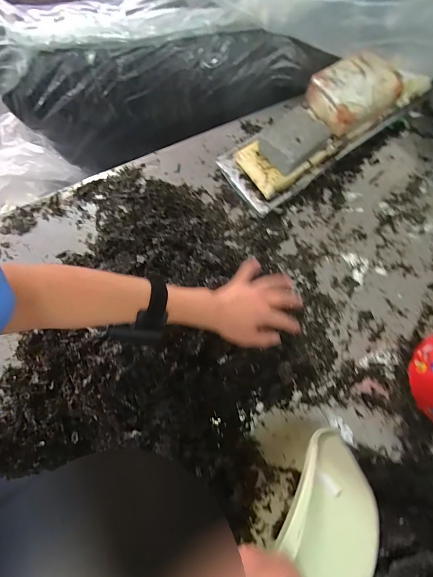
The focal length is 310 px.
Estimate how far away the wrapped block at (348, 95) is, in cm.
57.8
